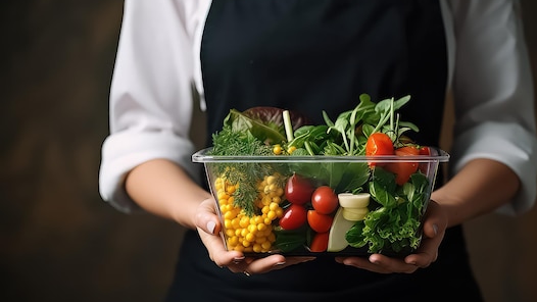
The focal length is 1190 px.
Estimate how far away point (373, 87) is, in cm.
146.1
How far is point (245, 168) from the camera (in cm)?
115.4
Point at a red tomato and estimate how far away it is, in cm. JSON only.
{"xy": [403, 166], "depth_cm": 115.4}
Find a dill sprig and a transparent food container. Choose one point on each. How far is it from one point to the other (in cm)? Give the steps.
Dill sprig: at (241, 169), depth ≈ 115.6 cm
Transparent food container: at (323, 202), depth ≈ 114.2 cm
Offset in the image plane ≈ 8.5 cm
Depth offset = 115.6 - 114.2 = 1.4 cm
Distance = √(offset in the image plane² + depth offset²) = √(8.5² + 1.4²) = 8.6 cm
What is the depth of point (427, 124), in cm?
150.0
